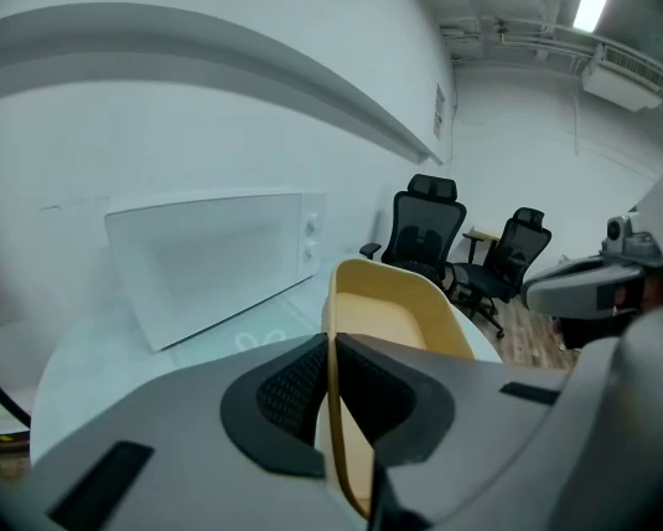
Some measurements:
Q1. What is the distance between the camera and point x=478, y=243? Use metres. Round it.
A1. 2.14 metres

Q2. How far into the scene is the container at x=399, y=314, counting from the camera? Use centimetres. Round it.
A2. 17 centimetres

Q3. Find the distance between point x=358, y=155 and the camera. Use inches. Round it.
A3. 41 inches

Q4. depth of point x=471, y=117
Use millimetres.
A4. 1724 millimetres

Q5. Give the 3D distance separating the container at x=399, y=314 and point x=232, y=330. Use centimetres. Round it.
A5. 33 centimetres

